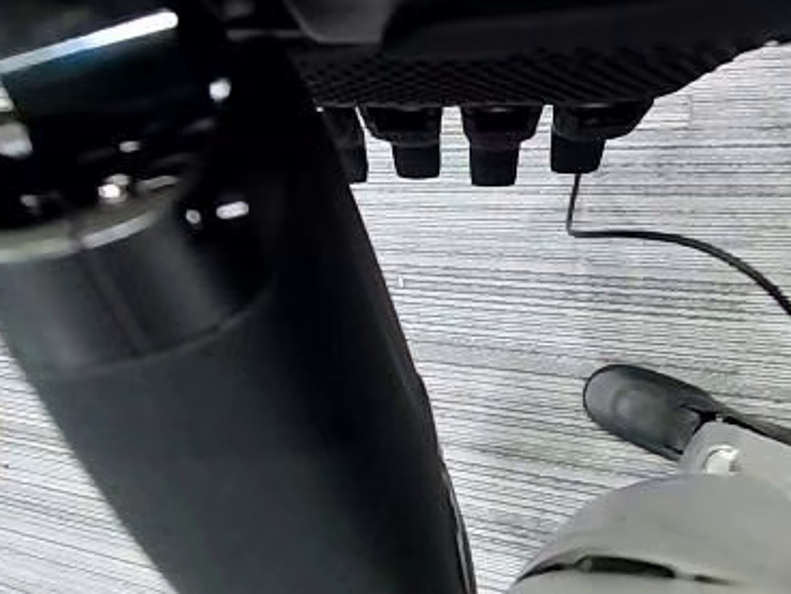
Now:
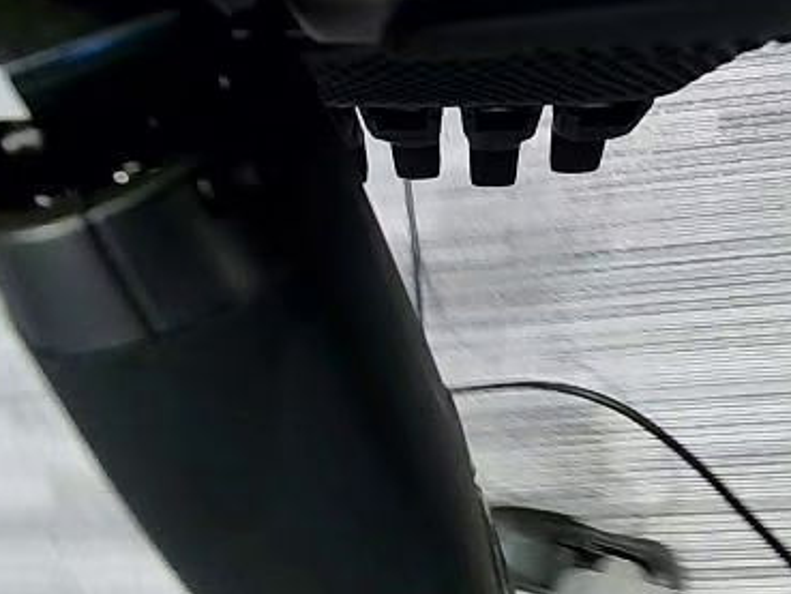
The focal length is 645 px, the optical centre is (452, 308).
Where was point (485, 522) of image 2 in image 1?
on the gripper
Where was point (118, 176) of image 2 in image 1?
on the gripper
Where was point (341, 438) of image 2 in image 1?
on the gripper
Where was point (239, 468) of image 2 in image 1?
on the gripper
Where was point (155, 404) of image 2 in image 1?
on the gripper
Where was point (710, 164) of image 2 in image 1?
out of view
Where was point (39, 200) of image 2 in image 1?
on the gripper
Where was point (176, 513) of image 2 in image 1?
on the gripper
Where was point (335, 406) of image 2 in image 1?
on the gripper
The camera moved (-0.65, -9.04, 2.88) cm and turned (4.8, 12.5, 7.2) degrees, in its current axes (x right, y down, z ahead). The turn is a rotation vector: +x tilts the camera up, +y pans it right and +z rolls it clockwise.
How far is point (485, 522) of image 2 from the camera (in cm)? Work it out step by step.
Match in image 1: it moves with the camera, so can't triangulate
Depth by eye ~ 8.1 cm
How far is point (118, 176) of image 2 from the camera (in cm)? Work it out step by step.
Match in image 1: it moves with the camera, so can't triangulate
Depth by eye ~ 4.8 cm
